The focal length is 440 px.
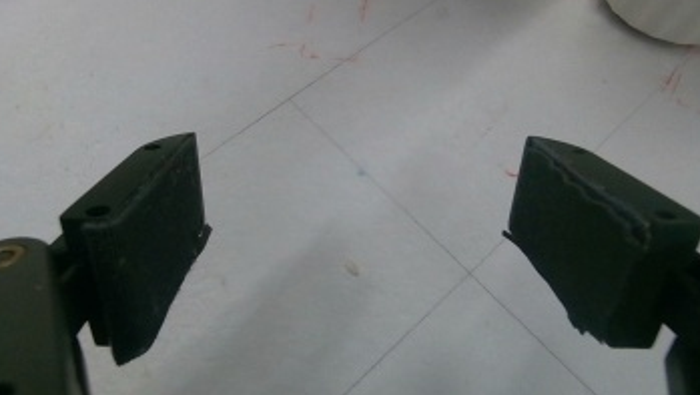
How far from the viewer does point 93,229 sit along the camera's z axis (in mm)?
66

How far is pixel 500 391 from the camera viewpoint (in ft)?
0.400

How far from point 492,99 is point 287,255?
0.099 metres

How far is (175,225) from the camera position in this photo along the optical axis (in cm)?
8.7

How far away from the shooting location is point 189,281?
132 millimetres

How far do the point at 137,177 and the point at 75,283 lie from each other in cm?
2.1

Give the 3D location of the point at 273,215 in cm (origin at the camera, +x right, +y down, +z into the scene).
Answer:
(-2.5, 0.6, 14.3)

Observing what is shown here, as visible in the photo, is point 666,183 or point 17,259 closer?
point 17,259

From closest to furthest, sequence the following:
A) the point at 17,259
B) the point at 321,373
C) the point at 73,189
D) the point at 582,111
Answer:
the point at 17,259
the point at 321,373
the point at 73,189
the point at 582,111

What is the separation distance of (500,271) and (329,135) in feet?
0.243

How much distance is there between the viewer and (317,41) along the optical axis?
17.9 cm

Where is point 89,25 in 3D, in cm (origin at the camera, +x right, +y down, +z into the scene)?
(-11.2, -7.4, 18.0)

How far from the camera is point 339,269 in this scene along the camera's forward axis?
136mm

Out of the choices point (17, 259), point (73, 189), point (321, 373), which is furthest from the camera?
point (73, 189)

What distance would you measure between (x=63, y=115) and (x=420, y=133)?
0.440ft

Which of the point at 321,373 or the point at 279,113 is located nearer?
the point at 321,373

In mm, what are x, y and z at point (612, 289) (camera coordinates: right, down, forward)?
(45, 16, 77)

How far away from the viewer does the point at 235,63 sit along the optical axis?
0.173 m

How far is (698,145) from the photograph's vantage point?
0.162m

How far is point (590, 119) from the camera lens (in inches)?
6.60

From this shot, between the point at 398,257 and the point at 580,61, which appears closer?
the point at 398,257

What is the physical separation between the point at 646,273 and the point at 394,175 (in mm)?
89

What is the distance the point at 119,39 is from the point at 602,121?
19.5cm
